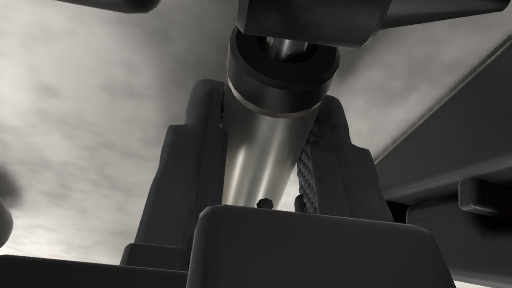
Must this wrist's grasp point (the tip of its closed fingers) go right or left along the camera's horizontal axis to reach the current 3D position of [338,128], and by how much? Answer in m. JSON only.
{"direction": "right", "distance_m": 0.023}

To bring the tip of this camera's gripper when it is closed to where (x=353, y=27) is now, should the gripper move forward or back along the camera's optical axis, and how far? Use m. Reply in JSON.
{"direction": "back", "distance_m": 0.067}

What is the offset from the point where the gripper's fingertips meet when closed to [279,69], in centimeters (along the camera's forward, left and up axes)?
(-4.7, -0.4, 1.0)

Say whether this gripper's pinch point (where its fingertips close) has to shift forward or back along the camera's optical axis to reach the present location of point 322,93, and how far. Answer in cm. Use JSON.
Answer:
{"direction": "back", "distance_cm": 4.0}

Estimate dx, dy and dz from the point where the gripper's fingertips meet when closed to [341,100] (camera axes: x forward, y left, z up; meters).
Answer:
(0.020, -0.032, 0.009)

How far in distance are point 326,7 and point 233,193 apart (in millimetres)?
91

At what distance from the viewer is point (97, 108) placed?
0.628 ft

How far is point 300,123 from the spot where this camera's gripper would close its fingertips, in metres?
0.03

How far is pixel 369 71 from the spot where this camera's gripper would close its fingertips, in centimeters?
4.4

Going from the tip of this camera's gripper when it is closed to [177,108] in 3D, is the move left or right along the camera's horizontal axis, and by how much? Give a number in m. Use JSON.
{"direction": "left", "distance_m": 0.036}

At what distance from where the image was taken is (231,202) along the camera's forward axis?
16.9cm

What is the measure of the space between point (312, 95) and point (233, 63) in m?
0.02

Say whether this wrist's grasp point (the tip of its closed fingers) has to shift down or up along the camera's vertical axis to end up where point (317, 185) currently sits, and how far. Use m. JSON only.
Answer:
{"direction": "down", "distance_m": 0.019}

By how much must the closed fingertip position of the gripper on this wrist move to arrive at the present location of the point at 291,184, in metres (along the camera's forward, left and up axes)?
(0.080, -0.017, -0.030)

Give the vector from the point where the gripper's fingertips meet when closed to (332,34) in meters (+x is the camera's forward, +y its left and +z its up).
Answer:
(-0.065, -0.014, 0.015)

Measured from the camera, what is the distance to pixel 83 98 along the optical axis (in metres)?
0.19

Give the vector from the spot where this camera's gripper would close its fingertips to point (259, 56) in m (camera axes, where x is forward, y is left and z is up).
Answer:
(-0.045, 0.001, 0.014)

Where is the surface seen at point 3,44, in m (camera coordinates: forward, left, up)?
(0.162, 0.092, 0.036)

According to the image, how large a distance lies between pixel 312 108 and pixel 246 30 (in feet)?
0.12

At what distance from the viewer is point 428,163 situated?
170 millimetres
